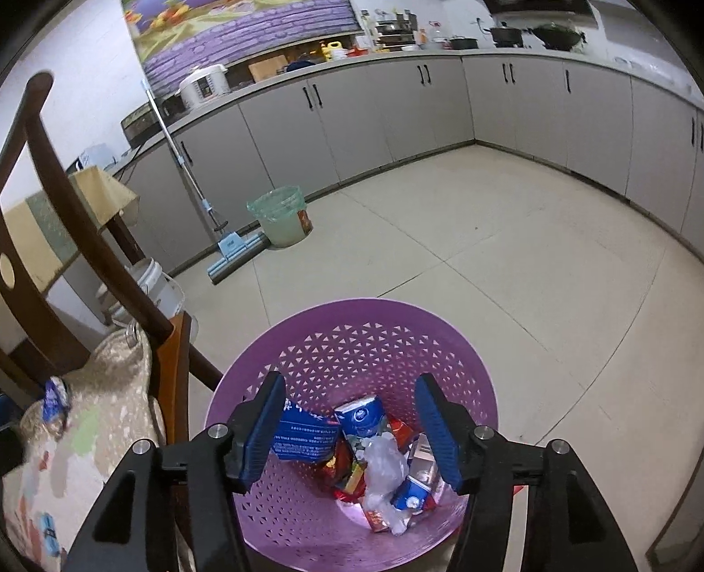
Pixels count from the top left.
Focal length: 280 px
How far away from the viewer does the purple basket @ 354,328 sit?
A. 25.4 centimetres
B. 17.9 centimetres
A
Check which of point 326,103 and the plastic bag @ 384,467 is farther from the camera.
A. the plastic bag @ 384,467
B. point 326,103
B
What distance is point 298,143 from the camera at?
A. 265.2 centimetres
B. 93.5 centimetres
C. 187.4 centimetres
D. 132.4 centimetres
D
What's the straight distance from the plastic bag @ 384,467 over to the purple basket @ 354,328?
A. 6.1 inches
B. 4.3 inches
A
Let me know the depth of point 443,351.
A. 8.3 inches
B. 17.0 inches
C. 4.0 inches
A
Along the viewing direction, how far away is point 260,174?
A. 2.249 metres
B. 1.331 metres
B
